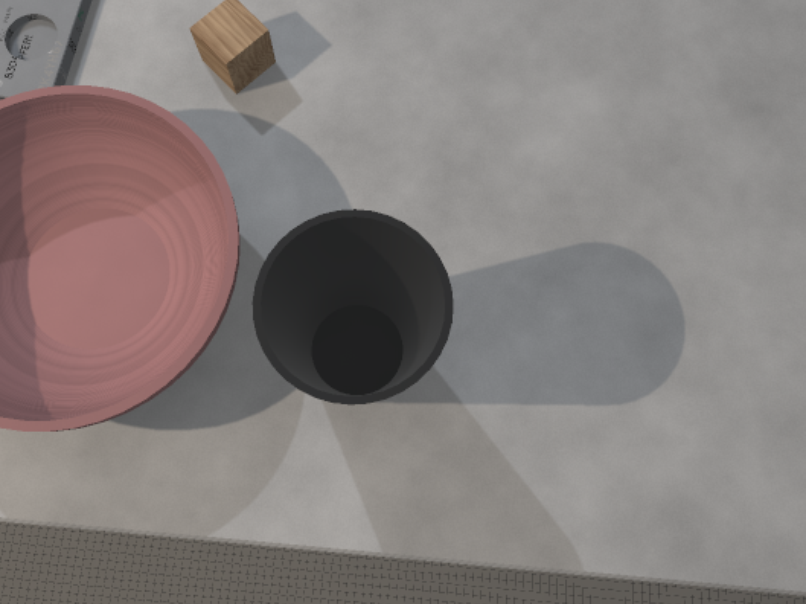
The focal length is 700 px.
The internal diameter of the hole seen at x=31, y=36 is 1 in.
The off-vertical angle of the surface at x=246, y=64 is 0°.
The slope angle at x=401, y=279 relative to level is 83°.
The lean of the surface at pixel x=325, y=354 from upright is 90°.
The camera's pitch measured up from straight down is 14°.
